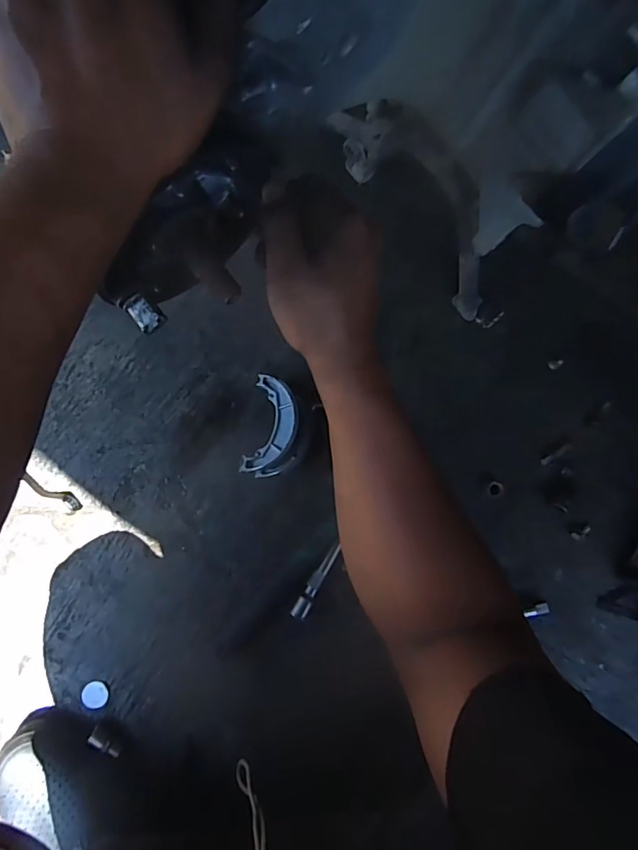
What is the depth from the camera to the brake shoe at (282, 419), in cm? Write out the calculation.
Edge pixels: (282, 380), (263, 476)
Physical size parallel to the image plane ~ 11.7 cm
Apparent size = sqrt((282 - 263)**2 + (476 - 380)**2) = 98 px
Focal length ~ 480 px
Distance from the camera = focal length * physical size / apparent size = 480 * 11.7 / 98 = 57.3 cm
